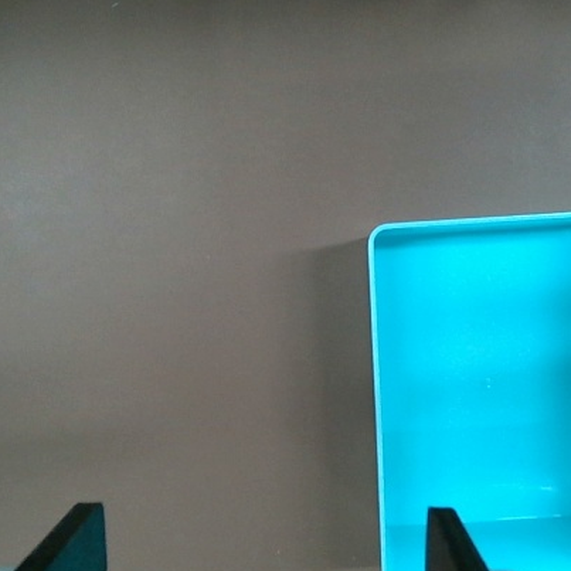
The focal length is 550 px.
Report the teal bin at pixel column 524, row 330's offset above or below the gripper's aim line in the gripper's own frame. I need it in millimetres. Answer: Up: 7 mm.
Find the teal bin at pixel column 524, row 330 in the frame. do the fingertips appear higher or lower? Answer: Lower.
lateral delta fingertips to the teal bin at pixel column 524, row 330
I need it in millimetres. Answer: Right: 225 mm.
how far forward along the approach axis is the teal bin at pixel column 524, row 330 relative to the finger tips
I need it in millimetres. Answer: 365 mm.
